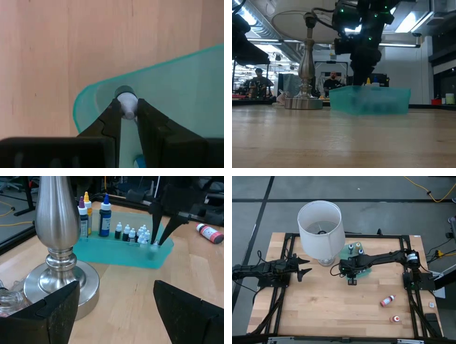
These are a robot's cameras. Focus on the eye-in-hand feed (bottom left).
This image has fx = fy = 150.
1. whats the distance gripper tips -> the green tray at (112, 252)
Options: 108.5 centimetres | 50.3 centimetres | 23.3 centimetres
23.3 centimetres
